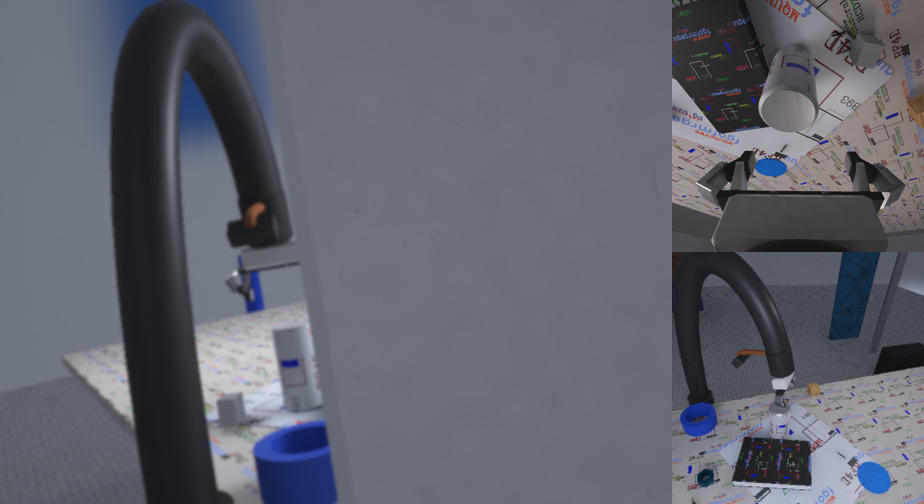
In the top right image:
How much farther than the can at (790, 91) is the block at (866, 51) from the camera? The block at (866, 51) sits 52 mm further back.
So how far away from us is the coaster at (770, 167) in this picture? I'd say 466 mm.
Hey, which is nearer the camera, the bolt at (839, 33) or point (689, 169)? the bolt at (839, 33)
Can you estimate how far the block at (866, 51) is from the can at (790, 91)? Around 126 mm.
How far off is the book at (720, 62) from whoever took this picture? The book at (720, 62) sits about 232 mm away.
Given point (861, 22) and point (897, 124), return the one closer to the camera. The nearer one is point (861, 22).
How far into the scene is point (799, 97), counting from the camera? That's 157 mm.
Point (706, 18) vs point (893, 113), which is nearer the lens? Going with point (706, 18).
